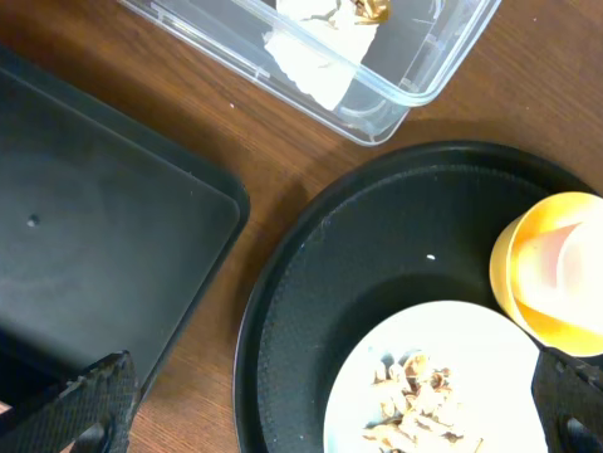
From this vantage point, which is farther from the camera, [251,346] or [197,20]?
[197,20]

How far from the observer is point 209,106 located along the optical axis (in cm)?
32.5

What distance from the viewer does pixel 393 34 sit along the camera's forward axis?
337 millimetres

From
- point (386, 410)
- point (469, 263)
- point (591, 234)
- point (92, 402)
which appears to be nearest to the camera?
point (92, 402)

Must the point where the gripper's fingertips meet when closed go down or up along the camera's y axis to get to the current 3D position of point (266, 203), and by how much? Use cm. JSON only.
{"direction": "up", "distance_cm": 5.2}

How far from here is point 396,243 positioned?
1.055 feet

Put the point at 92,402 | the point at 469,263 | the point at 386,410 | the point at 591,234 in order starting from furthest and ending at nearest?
the point at 469,263
the point at 386,410
the point at 591,234
the point at 92,402

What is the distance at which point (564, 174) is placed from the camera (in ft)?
1.06

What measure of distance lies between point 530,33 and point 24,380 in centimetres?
48.9

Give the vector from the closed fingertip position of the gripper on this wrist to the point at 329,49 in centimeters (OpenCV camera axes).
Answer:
(0.8, -13.3, 13.2)

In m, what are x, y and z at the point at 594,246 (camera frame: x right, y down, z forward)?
(0.185, 0.012, 0.240)

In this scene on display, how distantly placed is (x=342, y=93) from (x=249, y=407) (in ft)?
0.81

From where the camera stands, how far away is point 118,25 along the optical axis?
32.7cm

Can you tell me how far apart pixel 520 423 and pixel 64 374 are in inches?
13.42

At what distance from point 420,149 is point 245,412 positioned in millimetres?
237

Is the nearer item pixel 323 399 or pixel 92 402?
pixel 92 402

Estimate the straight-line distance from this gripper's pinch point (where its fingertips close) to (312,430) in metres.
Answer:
0.24

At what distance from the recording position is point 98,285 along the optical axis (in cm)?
30.5

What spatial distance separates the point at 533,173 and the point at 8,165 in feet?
1.32

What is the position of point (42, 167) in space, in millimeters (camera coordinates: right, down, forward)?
(-186, -42, 310)

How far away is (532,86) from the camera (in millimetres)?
349

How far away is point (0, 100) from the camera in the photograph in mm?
313

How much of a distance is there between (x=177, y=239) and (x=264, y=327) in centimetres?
9.1

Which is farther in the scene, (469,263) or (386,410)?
(469,263)

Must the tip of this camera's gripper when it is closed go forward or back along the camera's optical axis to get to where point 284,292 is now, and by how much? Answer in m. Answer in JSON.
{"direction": "forward", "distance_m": 0.217}

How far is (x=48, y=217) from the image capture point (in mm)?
307

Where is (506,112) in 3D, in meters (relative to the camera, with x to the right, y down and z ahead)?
(0.182, -0.100, 0.344)
